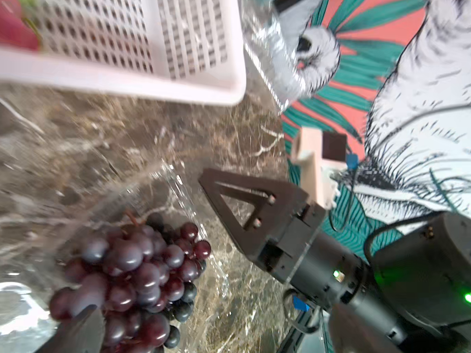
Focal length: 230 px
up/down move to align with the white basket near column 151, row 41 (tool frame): up by 10.8 centimetres
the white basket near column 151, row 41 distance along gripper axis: 27.2 centimetres
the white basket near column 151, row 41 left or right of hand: left
